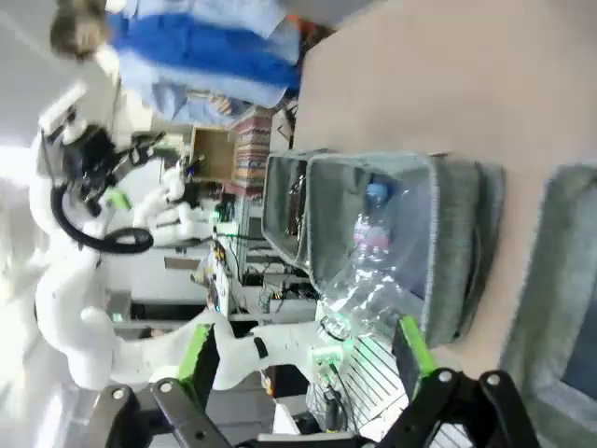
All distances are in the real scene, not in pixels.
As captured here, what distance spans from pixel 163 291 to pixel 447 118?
5.734 meters

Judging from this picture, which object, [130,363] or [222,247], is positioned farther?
[222,247]

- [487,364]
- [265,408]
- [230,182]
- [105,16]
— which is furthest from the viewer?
[265,408]

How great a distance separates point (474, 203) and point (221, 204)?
8.627 ft

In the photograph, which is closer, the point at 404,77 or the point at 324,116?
the point at 404,77

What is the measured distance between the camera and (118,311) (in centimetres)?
505.2

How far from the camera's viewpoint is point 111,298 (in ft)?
17.439

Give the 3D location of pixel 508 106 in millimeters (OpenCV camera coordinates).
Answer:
(234, -138, 306)

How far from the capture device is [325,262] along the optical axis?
577mm

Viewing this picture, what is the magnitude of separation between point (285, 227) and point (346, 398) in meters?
0.498

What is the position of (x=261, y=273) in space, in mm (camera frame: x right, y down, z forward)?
(-271, 307, 2421)

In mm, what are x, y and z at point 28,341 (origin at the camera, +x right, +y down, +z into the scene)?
(-2476, 1010, 2239)

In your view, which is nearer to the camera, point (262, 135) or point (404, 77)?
point (404, 77)

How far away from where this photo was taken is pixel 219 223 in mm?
2423

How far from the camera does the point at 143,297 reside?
5.378 m

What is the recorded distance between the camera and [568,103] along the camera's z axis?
0.766 ft

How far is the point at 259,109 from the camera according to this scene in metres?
2.167

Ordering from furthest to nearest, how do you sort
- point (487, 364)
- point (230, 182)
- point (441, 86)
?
point (230, 182)
point (441, 86)
point (487, 364)

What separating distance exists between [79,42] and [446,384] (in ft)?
4.189

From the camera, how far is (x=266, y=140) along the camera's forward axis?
2156 mm

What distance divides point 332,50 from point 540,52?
0.566 meters

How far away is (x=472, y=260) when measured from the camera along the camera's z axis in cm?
32.2

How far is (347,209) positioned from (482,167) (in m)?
0.276
